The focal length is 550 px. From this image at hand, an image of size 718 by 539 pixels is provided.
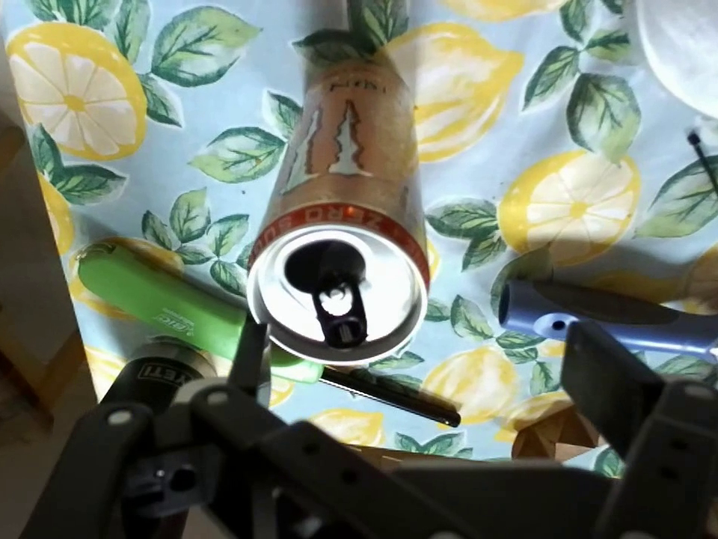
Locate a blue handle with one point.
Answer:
(642,326)

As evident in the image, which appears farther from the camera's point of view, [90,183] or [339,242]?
[90,183]

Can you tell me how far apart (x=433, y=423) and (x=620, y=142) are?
0.815ft

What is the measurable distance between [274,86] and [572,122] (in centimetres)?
15.2

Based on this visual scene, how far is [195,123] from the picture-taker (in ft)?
0.961

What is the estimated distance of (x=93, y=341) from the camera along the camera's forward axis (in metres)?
0.399

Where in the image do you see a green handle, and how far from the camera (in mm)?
(161, 296), 343 mm

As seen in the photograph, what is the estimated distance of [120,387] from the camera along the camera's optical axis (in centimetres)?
36.4

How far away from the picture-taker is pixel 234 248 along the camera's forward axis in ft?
1.122

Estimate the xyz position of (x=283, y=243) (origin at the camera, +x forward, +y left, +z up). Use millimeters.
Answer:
(155, 21, 7)

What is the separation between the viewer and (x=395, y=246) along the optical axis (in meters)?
0.150

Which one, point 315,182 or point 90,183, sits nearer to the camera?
point 315,182

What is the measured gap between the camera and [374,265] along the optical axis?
15.8 cm

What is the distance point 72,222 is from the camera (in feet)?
1.097

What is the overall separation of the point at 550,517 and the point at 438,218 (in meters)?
0.245

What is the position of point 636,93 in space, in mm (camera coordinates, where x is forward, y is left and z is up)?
(277, -133, 85)

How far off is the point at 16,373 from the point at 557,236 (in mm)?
970

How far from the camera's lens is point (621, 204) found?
315mm

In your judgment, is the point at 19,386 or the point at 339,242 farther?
the point at 19,386
